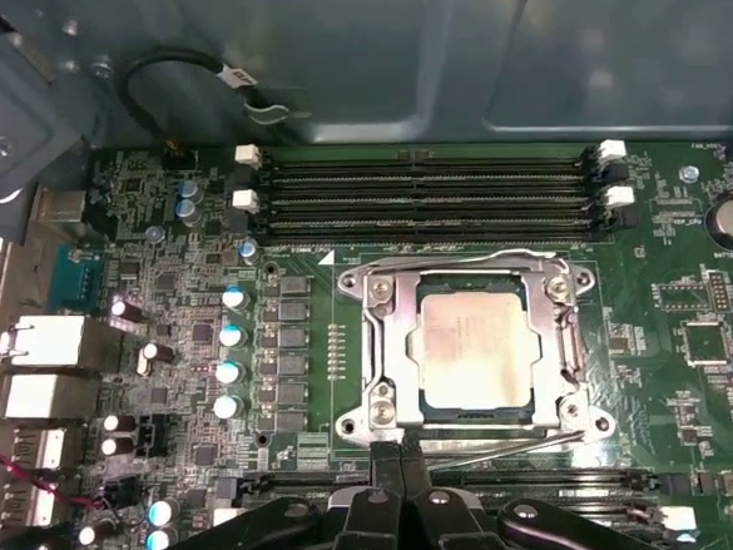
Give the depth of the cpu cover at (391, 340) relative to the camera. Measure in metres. 0.188 m.
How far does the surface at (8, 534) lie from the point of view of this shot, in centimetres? 16.4 cm.
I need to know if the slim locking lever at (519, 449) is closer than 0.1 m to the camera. No.
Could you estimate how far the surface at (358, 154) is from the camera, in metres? 0.216 m.
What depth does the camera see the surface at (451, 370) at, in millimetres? 182 mm.
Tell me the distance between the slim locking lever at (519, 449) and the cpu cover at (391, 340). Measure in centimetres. 6.1 cm.
